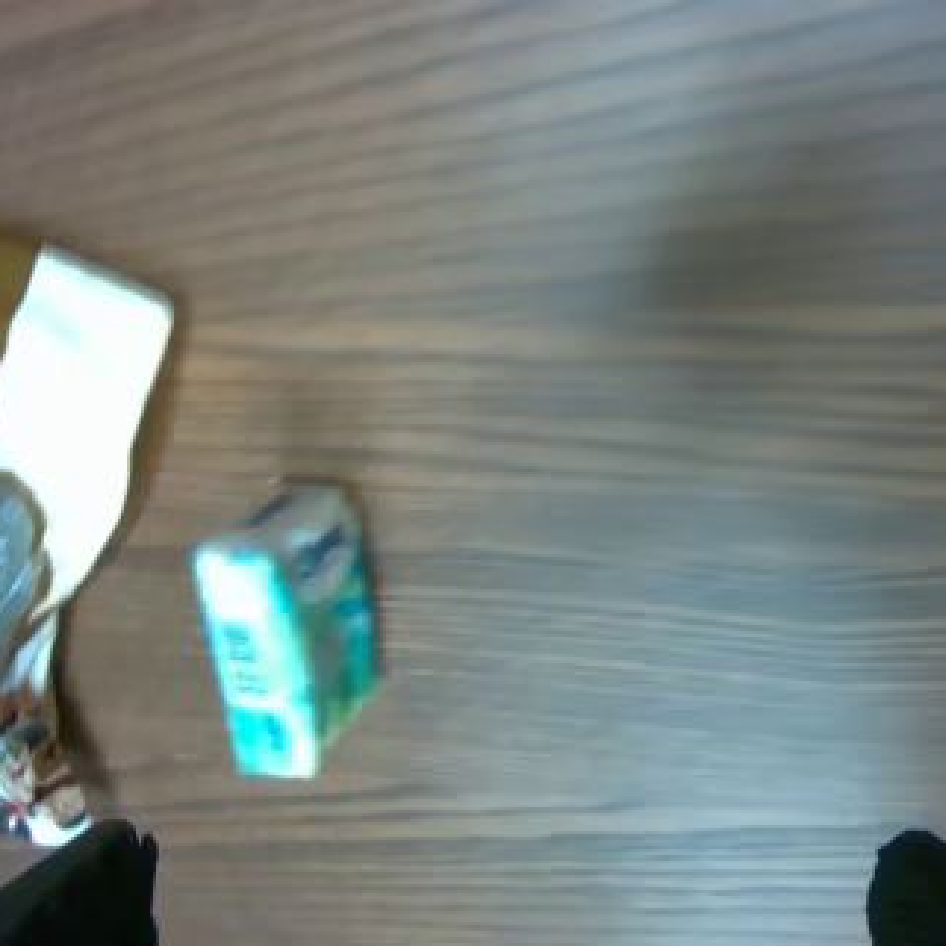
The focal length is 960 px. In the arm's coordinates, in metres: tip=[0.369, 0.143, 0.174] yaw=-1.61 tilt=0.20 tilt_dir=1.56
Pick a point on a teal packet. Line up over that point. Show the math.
Teal packet: pixel (287, 590)
Spot straight below the gripper: (680, 376)
Error right in the image ~ -0.099 m
Error up in the image ~ -0.054 m
Image right, in the arm's axes = (cos(yaw), sin(yaw)) = (cos(-1.61), sin(-1.61)) = (-0.039, -0.999)
Image up, in the arm's axes = (-sin(yaw), cos(yaw)) = (0.999, -0.039)
Move = error right * image right + error up * image up = -0.099 * (-0.039, -0.999) + (-0.054) * (0.999, -0.039) = (-0.050, 0.101) m
Goal = tip + move = (0.369, 0.143) + (-0.050, 0.101) = (0.319, 0.244) m
Distance to move = sqrt((-0.050)**2 + 0.101**2) = 0.113 m
Lined up already (within 0.02 m)? 0.113 >= 0.02, so no
